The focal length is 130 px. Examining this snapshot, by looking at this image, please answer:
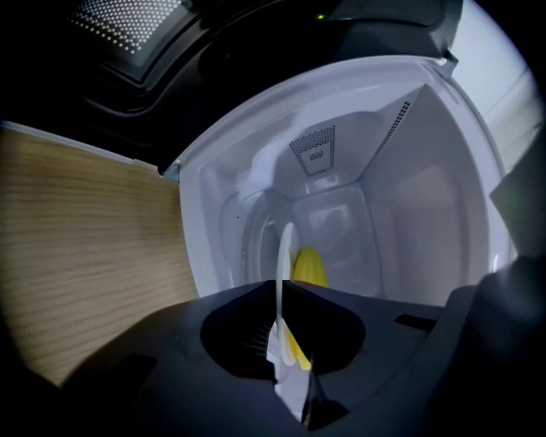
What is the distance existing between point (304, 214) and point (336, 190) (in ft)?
0.316

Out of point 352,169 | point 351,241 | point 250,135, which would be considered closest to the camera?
point 250,135

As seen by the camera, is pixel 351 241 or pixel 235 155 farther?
pixel 351 241

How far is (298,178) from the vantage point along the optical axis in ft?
0.743

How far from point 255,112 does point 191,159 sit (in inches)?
2.48

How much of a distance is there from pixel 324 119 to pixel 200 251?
0.433 ft

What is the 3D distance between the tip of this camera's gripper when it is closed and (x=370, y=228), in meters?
0.259

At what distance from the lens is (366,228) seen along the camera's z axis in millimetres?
262

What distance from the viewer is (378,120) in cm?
6.9

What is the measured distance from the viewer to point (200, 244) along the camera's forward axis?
0.089 meters

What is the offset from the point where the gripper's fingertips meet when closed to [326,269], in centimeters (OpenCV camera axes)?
(12.0, 7.6, 18.8)

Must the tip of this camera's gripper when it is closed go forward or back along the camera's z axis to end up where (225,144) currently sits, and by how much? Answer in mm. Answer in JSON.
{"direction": "back", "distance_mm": 28}

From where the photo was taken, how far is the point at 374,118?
67 mm

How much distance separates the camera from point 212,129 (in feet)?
0.232

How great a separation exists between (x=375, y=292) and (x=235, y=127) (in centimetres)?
40.7

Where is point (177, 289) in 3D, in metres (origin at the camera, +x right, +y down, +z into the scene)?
(-0.083, 0.061, 0.084)

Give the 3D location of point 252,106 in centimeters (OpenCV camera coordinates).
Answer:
(-1.3, -6.7, 6.2)

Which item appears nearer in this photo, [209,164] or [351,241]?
[209,164]

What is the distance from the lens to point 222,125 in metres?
0.071

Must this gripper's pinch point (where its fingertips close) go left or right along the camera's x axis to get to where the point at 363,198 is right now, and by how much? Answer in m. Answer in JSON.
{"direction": "right", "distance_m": 0.198}

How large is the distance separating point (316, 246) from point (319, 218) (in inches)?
2.68

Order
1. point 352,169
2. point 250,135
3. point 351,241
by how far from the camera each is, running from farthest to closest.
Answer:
point 351,241 → point 352,169 → point 250,135

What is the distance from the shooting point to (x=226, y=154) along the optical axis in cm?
8.9

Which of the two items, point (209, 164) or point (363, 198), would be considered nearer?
point (209, 164)

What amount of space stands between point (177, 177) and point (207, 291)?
0.346ft

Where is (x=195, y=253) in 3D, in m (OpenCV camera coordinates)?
(-0.062, 0.028, 0.089)

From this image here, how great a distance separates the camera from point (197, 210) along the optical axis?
0.296 ft
